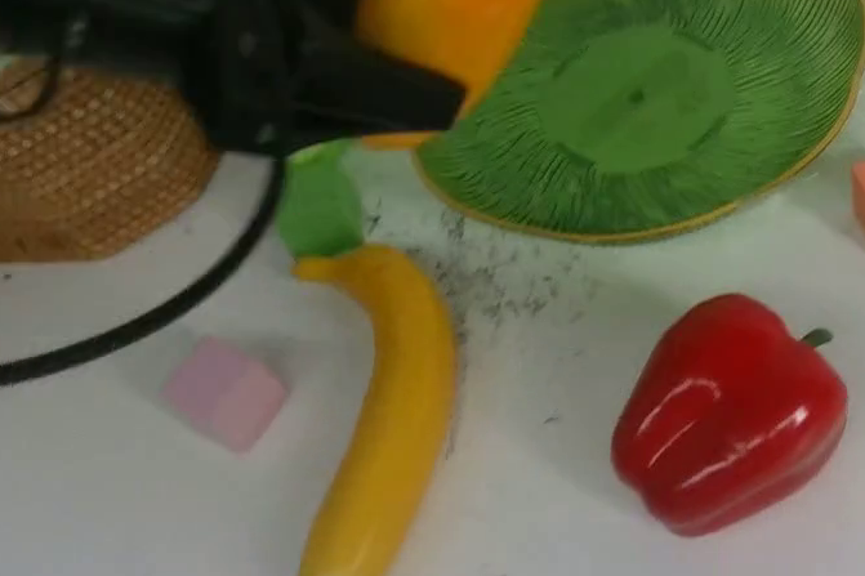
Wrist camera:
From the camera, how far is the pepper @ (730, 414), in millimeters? 429mm
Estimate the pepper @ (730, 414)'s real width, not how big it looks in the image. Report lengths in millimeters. 84mm
